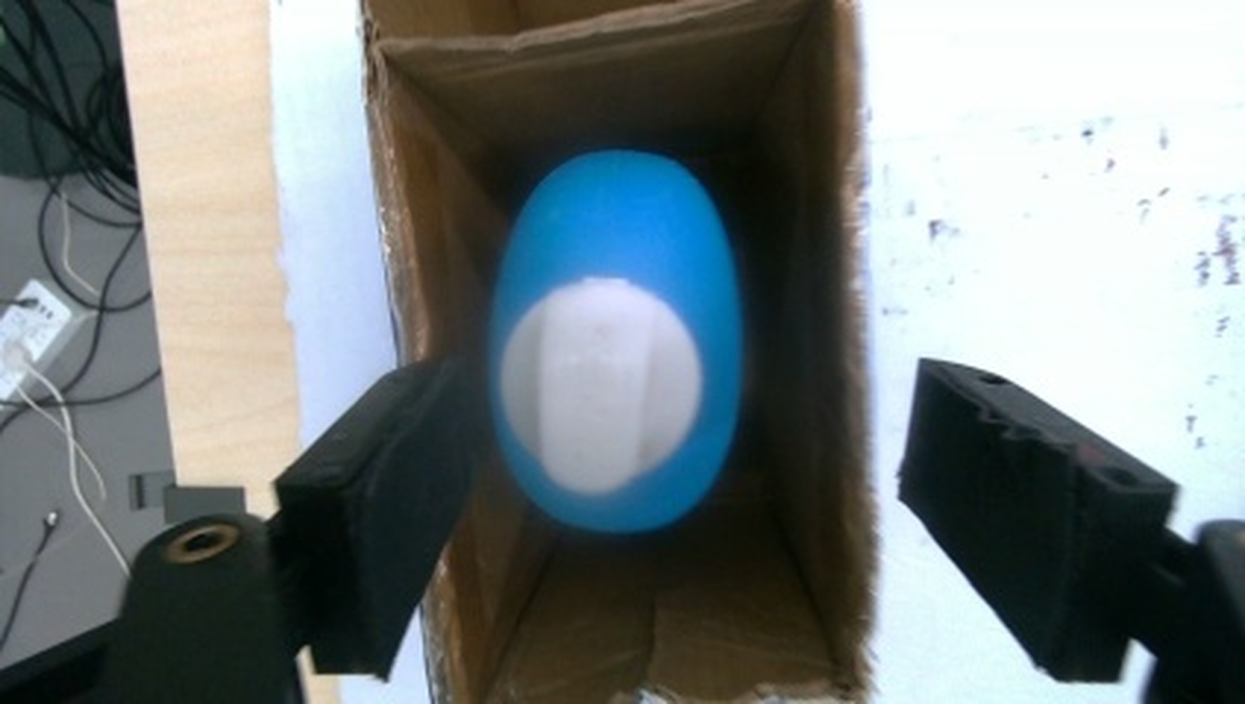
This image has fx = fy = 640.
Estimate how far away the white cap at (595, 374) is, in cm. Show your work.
Physical size ≈ 3.2 cm
Edges: (539, 299), (659, 459)
Size in the image = √((659 - 539)² + (459 - 299)²) = 200 px
Distance = focal length · physical size / size in the image = 640 · 3.2 / 200 = 10.2 cm
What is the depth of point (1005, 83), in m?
0.278
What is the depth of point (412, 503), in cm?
7.9
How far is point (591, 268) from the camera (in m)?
0.118
